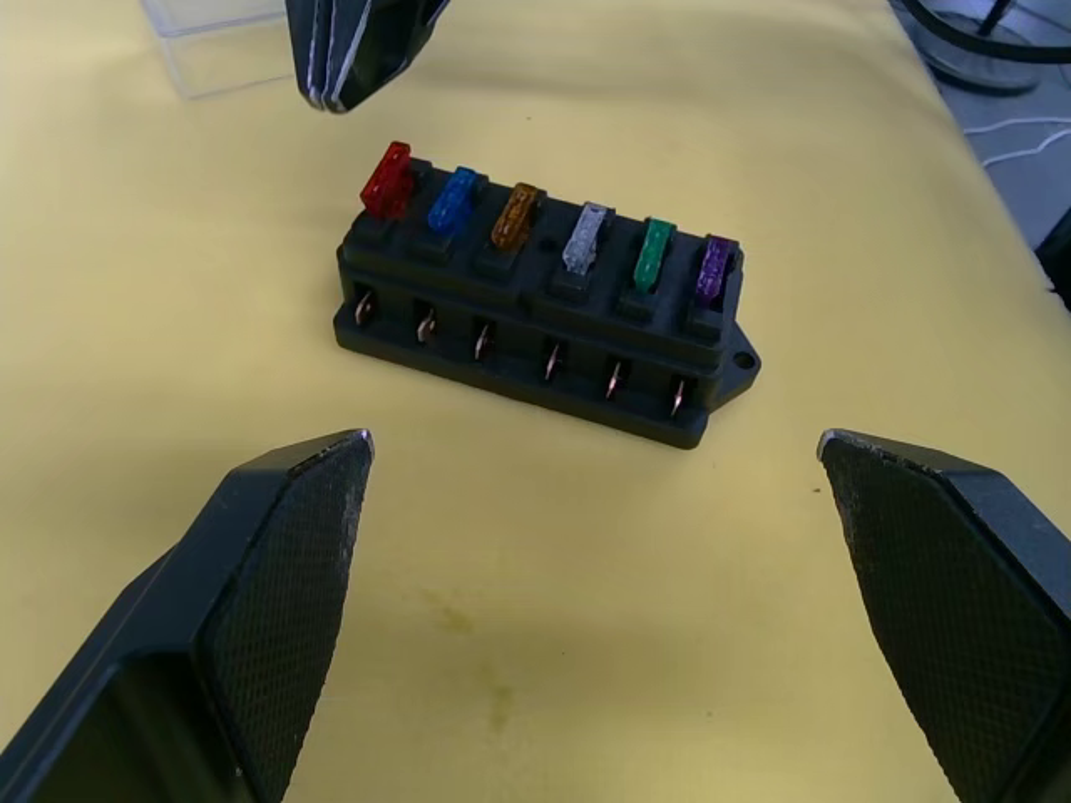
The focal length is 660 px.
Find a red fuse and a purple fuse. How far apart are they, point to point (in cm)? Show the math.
Red fuse: pixel (389, 178), depth ≈ 16.0 cm
Purple fuse: pixel (715, 266), depth ≈ 14.9 cm
Offset across the image ≈ 8.0 cm
Depth offset = 16.0 - 14.9 = 1.1 cm
Total distance = sqrt(offset across the image^2 + depth offset^2) = sqrt(8.0^2 + 1.1^2) = 8.1 cm
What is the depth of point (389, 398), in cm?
17.1
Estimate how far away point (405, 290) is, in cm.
15.6
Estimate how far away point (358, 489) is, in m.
0.097
